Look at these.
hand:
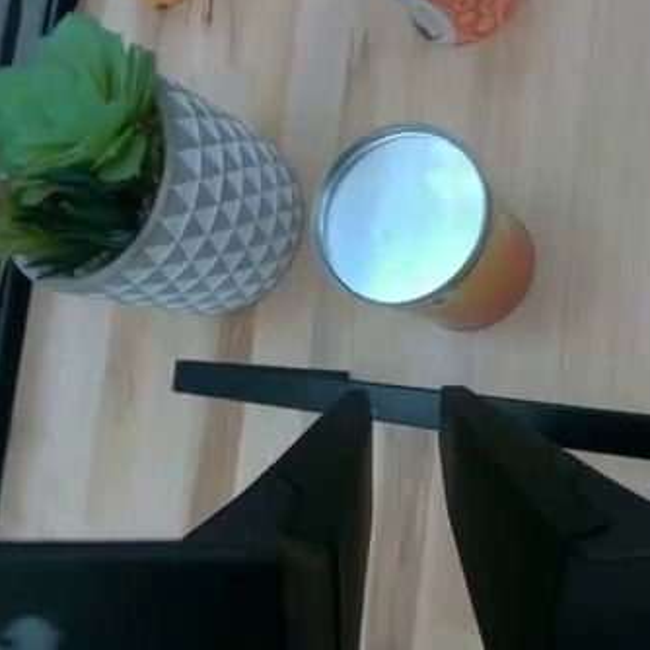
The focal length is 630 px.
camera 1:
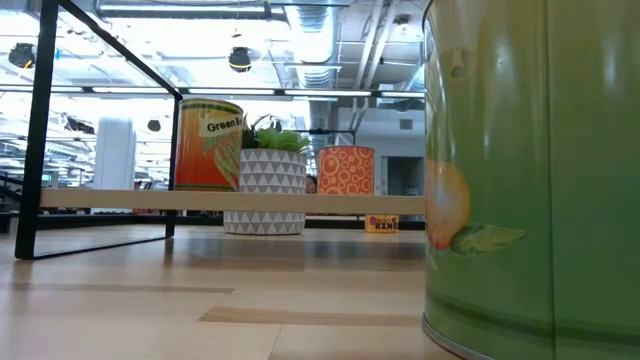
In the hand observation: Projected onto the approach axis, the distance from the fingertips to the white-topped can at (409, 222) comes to 0.129 m.
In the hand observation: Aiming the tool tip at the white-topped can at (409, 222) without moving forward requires 0.013 m right and 0.005 m up.
